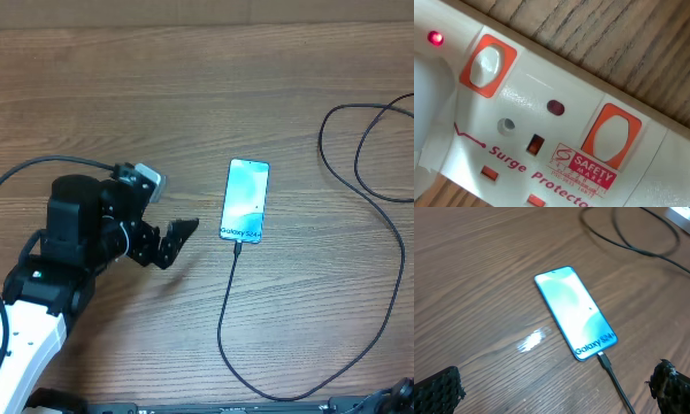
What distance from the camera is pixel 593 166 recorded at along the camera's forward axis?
0.414 feet

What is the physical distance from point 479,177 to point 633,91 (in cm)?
7.4

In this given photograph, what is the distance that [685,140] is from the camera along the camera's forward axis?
4.81 inches

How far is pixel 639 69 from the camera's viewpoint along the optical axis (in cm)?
13.8

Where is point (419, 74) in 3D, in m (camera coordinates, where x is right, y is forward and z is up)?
(-0.042, 0.106, 0.009)

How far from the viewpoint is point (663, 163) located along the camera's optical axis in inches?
4.81

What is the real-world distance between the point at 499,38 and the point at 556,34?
27 mm

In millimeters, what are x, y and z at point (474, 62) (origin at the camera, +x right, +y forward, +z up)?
(-30, 129, 16)

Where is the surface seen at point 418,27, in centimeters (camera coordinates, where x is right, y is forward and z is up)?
(-5.2, 13.1, 3.0)

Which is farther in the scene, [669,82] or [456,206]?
[456,206]

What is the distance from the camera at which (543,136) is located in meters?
0.128

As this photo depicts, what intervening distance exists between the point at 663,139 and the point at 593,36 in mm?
50

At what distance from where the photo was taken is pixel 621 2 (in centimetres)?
13.3

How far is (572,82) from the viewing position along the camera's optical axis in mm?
126

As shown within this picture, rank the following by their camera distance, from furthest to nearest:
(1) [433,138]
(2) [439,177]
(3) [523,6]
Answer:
(2) [439,177] > (3) [523,6] > (1) [433,138]

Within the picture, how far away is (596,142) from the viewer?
125 mm

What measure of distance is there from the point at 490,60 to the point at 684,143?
0.079m

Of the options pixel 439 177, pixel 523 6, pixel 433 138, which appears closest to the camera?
pixel 433 138

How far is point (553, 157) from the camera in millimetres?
129

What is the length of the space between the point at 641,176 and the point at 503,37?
7.4 centimetres

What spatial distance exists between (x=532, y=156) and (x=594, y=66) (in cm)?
4.6

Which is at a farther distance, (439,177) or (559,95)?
(439,177)

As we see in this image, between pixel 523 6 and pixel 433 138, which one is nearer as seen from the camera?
pixel 433 138
